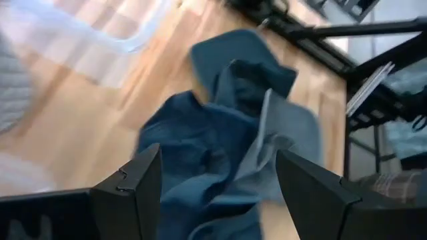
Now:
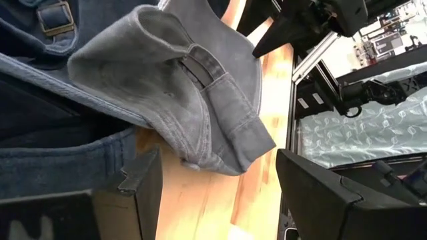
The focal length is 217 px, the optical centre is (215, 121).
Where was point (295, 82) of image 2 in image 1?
[348, 115]
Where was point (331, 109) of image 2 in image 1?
[394, 119]
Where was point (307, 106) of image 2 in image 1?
[368, 119]
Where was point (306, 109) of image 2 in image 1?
[367, 122]
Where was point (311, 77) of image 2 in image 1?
[368, 100]
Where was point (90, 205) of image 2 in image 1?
on the gripper
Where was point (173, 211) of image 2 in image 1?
[275, 226]
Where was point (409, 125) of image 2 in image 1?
out of view
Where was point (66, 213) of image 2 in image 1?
on the gripper
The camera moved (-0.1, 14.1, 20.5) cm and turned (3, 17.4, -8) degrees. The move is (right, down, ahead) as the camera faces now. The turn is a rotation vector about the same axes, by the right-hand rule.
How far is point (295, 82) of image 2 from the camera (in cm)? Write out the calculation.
In image 1: (348, 115)
Lens distortion: small
Without the rotation = (348, 115) rotated by (-3, -17.4, 8) degrees = (269, 139)
Parallax in y = 139 − 82 = 57 px
Pixels from centre = 139 − 121 = 18 px
Depth = (focal length × move down − pixels from centre × move ahead) ÷ parallax = (217 × 14.1 − 18 × 20.5) ÷ 57 = (3059.7 − 369) ÷ 57 = 2690.7 ÷ 57 = 47.2 cm
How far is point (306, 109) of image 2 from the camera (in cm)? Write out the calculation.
In image 1: (367, 122)
Lens distortion: small
Without the rotation = (367, 122) rotated by (-3, -17.4, 8) degrees = (282, 147)
Parallax in y = 147 − 109 = 38 px
Pixels from centre = 147 − 121 = 26 px
Depth = (focal length × move down − pixels from centre × move ahead) ÷ parallax = (217 × 14.1 − 26 × 20.5) ÷ 38 = (3059.7 − 533) ÷ 38 = 2526.7 ÷ 38 = 66.5 cm
